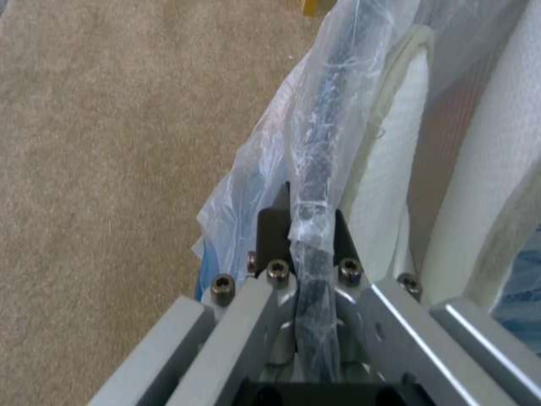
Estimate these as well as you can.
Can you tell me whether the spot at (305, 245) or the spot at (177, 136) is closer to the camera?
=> Should be the spot at (305, 245).
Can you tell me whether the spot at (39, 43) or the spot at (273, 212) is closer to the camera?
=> Should be the spot at (273, 212).
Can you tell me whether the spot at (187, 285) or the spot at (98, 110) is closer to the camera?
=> Should be the spot at (187, 285).
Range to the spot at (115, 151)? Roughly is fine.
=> Depth: 42 centimeters.
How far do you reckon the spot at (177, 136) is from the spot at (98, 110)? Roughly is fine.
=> Close to 13 centimeters.
